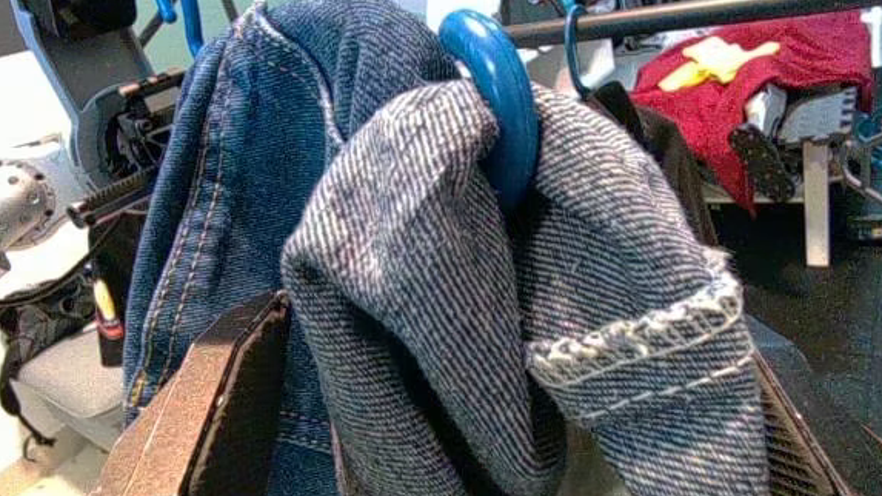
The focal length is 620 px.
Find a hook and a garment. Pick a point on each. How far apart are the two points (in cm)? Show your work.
Hook: at (470, 34), depth ~ 7.9 cm
Garment: at (436, 304), depth ~ 6.9 cm
Difference across the image ~ 3.3 cm
Depth difference = 7.9 - 6.9 = 1.0 cm
Total distance = sqrt(difference across the image**2 + depth difference**2) = sqrt(3.3**2 + 1.0**2) = 3.4 cm
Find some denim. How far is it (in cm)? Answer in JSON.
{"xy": [279, 91], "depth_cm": 11.8}
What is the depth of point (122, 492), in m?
0.066
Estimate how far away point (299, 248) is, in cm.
7.6
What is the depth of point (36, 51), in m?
0.271
